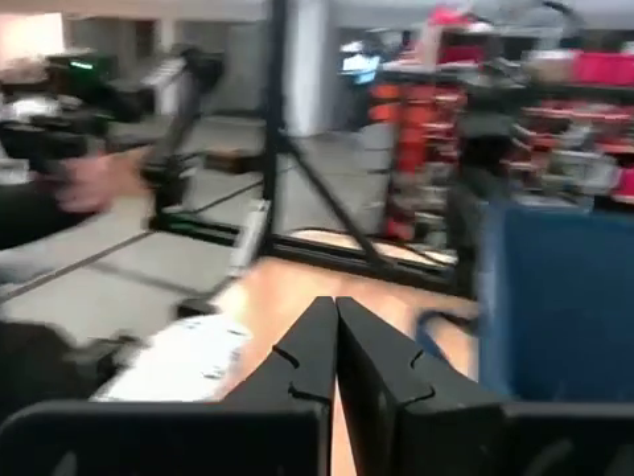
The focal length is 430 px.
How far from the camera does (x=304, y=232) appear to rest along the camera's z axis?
34.91 inches

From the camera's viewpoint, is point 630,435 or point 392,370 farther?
point 392,370

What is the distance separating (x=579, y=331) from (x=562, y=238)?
0.070 m

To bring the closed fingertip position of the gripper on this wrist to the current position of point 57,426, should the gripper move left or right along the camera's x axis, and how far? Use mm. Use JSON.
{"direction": "left", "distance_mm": 25}

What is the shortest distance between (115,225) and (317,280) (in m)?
2.739

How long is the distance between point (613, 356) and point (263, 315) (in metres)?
0.412

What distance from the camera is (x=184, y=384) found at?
0.391m

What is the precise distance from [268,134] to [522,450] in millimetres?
720

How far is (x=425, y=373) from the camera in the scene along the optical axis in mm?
66

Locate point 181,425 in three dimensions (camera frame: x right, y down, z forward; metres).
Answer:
(-0.011, 0.015, 0.034)

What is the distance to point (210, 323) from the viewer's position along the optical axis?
49.2 centimetres

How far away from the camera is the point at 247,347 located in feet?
1.754

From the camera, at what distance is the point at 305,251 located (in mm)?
799

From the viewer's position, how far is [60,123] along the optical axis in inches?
17.72

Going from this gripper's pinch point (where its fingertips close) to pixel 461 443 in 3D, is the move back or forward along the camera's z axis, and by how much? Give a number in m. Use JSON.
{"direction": "back", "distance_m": 0.066}

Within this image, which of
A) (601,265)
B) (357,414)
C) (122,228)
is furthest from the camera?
(122,228)

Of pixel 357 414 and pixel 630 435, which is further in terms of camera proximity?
pixel 357 414

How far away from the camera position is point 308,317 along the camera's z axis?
0.091 meters

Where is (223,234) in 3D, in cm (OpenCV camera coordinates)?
(-18.6, -0.7, 83.9)

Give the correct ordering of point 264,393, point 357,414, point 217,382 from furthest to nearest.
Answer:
point 217,382 > point 357,414 > point 264,393

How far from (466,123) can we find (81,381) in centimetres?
48.0

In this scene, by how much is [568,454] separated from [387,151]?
2533 millimetres

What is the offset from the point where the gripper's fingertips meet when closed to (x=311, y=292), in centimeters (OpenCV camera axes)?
(-1.4, 6.8, 57.3)

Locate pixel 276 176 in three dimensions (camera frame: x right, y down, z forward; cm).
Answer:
(-7.2, -10.8, 74.8)

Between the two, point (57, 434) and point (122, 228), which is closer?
point (57, 434)

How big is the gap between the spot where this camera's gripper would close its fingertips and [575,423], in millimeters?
76

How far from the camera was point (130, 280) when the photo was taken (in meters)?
2.308
